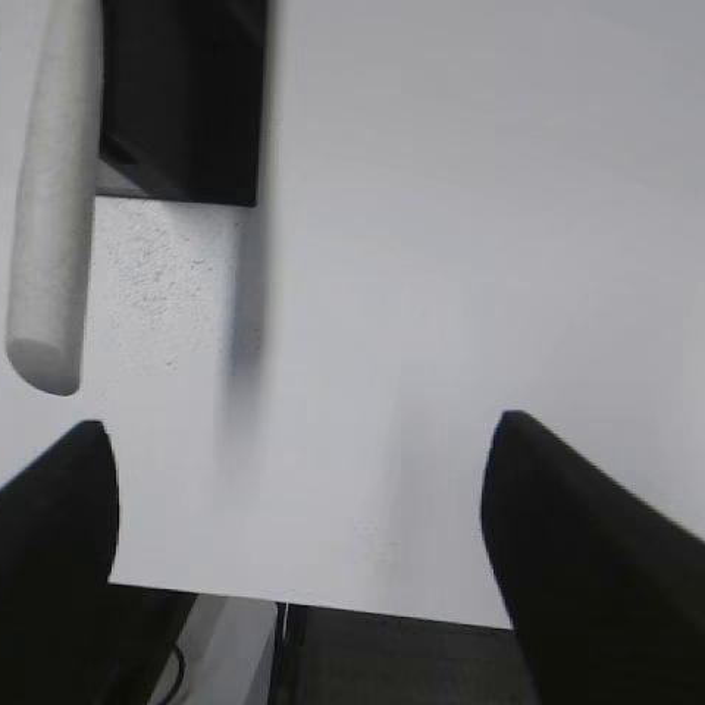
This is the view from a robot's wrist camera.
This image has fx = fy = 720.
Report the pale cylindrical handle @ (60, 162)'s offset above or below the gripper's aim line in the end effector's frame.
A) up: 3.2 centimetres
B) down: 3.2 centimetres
A
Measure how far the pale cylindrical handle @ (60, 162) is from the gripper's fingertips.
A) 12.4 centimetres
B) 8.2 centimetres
A
